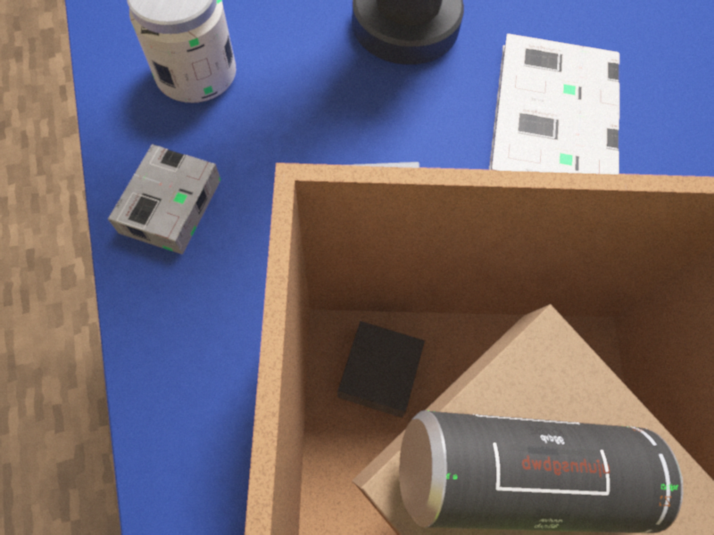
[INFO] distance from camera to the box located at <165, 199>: 530 millimeters.
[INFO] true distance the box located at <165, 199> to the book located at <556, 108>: 408 millimeters.
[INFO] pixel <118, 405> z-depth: 483 millimeters.
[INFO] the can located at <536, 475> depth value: 262 millimeters.
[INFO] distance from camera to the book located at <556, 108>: 604 millimeters.
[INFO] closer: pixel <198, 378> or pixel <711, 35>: Pixel <198, 378>.
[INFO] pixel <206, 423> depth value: 480 millimeters.
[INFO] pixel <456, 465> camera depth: 254 millimeters.
